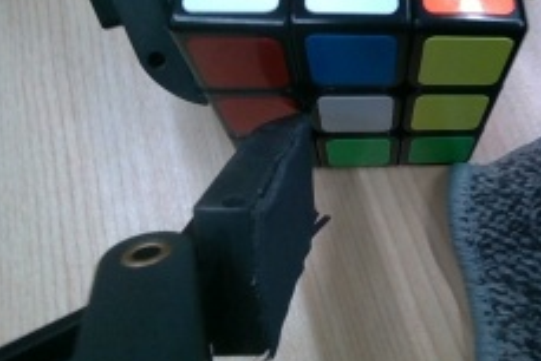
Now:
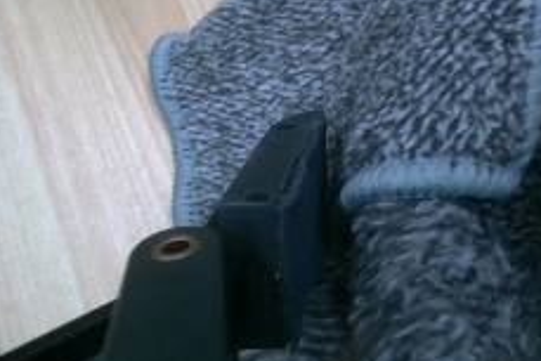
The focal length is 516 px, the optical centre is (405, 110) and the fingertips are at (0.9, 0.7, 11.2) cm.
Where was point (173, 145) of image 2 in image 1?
[470, 303]
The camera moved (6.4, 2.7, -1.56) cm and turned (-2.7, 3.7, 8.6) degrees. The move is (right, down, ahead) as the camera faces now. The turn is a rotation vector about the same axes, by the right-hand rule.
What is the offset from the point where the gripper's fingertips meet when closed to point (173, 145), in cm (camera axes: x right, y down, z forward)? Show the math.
In image 1: (470, 303)
Lens distortion: small
Without the rotation = (470, 303) rotated by (2.7, -3.7, -8.6) degrees = (461, 265)
Shift in x = 461 − 173 = 288 px
Pixels from centre = 461 − 405 = 56 px
Depth = (focal length × move right − pixels from centre × move ahead) ÷ shift = (516 × 6.4 − 56 × (-1.56)) ÷ 288 = (3302.4 − (-87.36)) ÷ 288 = 3389.76 ÷ 288 = 11.8 cm
Right of the camera = (x − centre x) × depth ÷ focal length = (173 − 405) × 11.8 ÷ 516 = -5.3 cm
Down from the camera = (y − centre y) × depth ÷ focal length = (145 − 110) × 11.8 ÷ 516 = 0.8 cm
From the fingertips = (right, down, depth) − fingertips = (-5.3, 0.8, 11.8) − (0.9, 0.7, 11.2) = (-6.2, 0.1, 0.6) cm
Between the fingers? no
